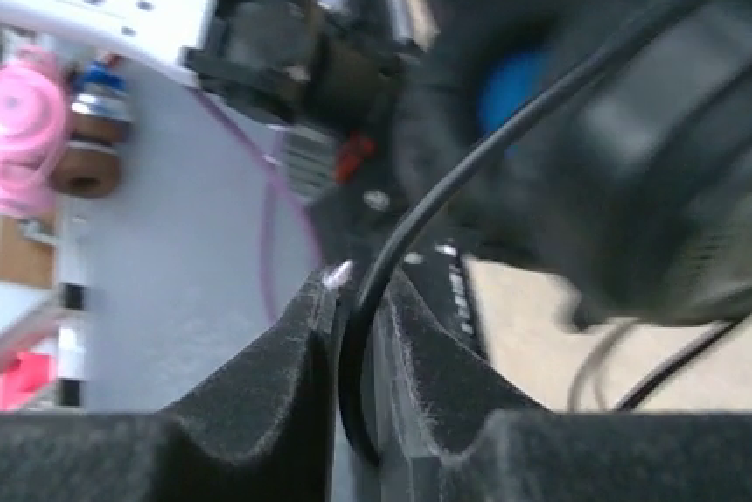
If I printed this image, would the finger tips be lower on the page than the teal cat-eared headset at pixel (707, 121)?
yes
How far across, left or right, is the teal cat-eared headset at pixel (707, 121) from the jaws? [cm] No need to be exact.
right by 7 cm
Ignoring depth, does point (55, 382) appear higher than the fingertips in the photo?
no
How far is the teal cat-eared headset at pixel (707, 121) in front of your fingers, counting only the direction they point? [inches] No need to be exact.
1 in
